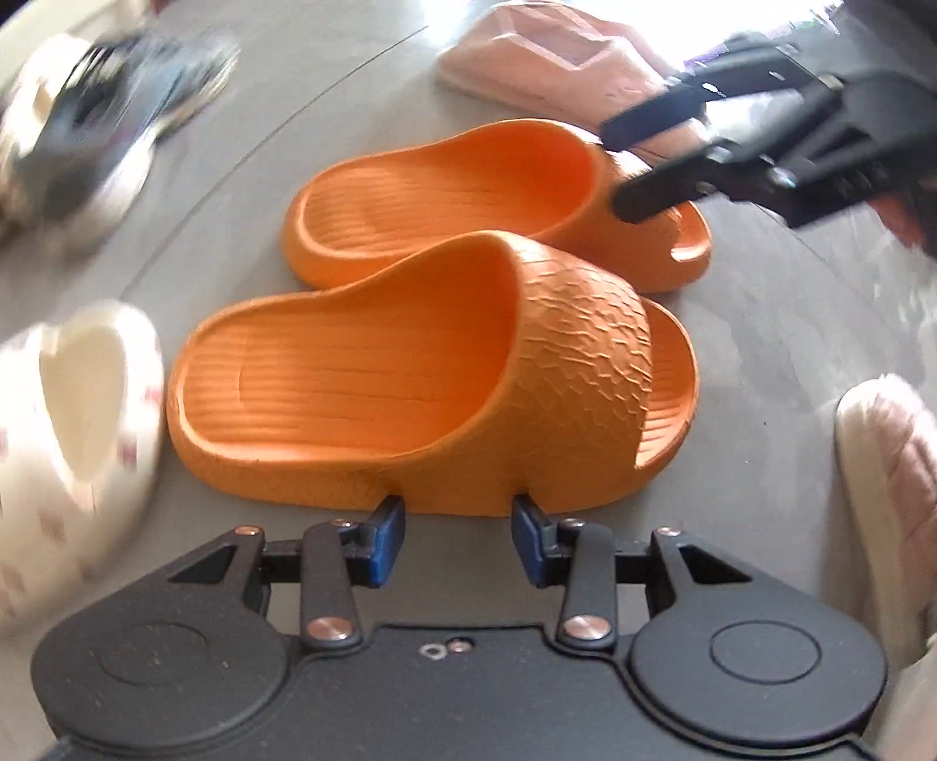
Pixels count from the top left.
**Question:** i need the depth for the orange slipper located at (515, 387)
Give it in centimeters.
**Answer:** 11.0

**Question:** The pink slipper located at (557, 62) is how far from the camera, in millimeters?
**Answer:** 239

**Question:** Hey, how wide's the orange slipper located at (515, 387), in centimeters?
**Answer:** 8.7

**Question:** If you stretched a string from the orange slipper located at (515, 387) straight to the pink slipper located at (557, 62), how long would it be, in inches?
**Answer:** 11.1

